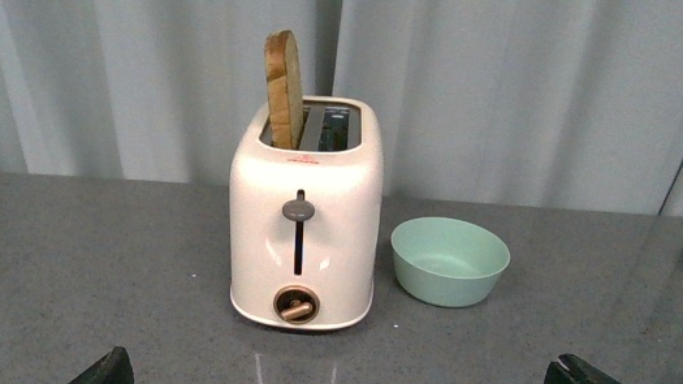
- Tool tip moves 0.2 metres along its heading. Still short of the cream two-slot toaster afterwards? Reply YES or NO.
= YES
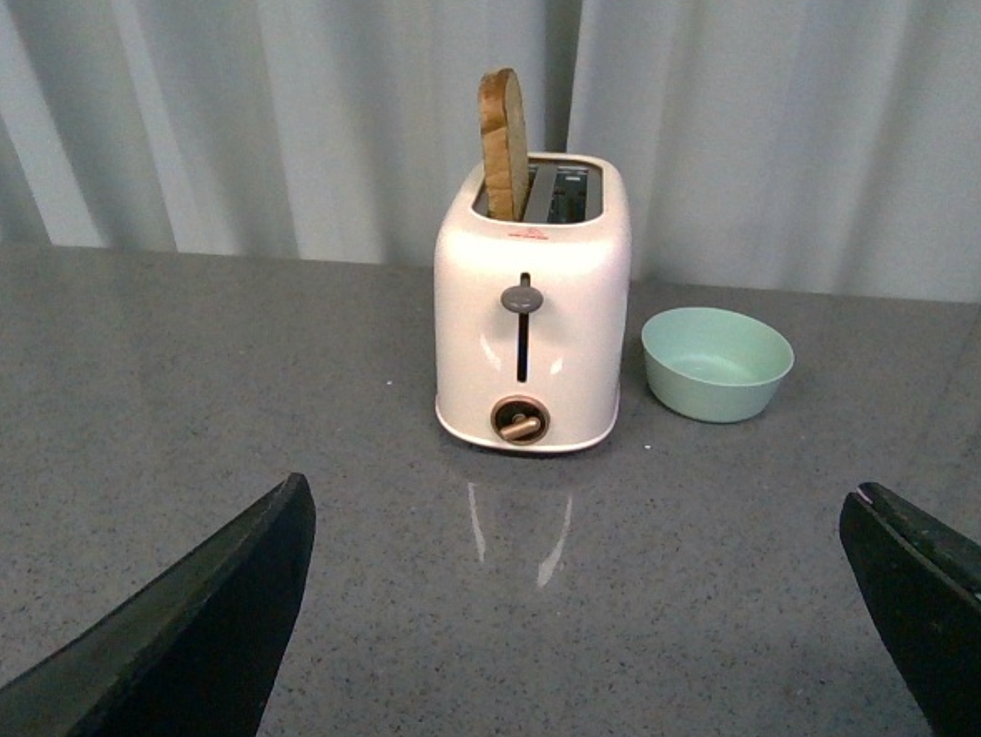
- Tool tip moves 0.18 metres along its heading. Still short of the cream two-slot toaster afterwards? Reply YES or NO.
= YES
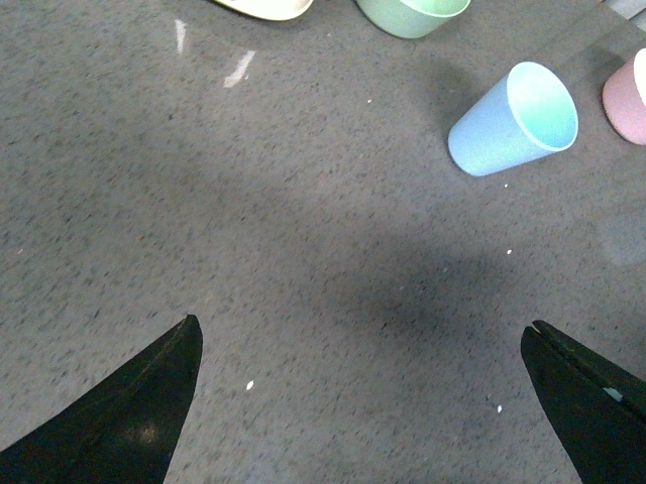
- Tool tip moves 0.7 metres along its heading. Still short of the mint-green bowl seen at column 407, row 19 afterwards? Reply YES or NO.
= NO
